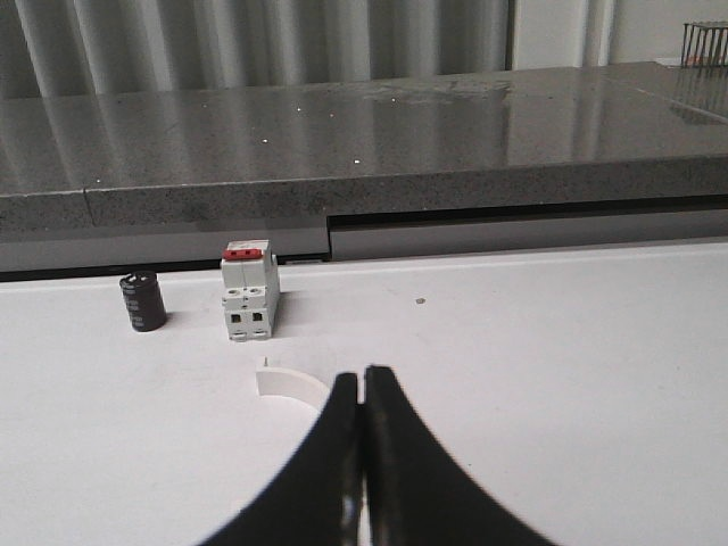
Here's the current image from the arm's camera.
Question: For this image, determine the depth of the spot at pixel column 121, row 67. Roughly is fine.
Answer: 1028 millimeters

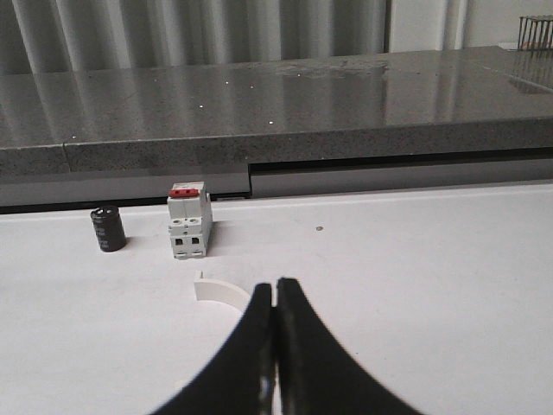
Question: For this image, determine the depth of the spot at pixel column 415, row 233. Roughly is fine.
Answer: 489 millimeters

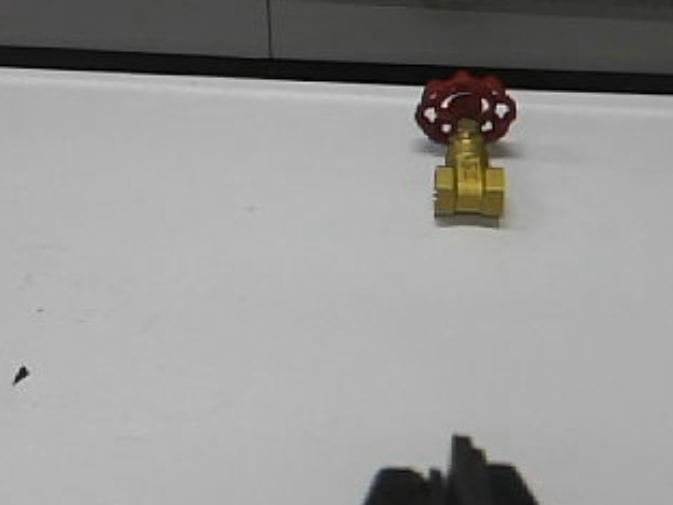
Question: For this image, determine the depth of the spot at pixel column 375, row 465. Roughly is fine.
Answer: 401 millimeters

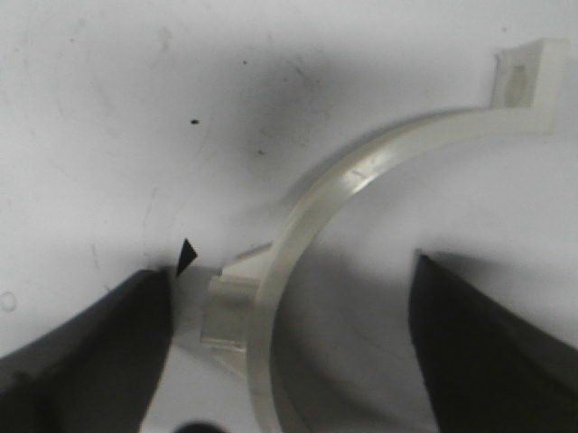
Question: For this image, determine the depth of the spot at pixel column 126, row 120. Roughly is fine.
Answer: 117 millimeters

